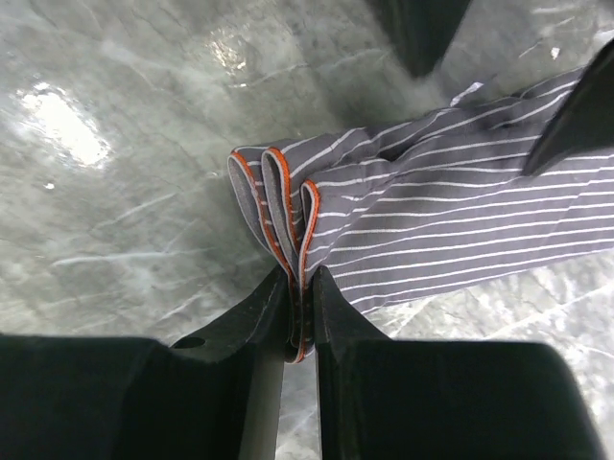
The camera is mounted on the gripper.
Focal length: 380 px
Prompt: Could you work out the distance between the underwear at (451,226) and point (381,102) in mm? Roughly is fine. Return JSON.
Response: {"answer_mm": 61}

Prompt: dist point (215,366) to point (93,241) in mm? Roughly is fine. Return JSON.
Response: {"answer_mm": 114}

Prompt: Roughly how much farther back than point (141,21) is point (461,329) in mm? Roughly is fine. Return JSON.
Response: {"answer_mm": 76}

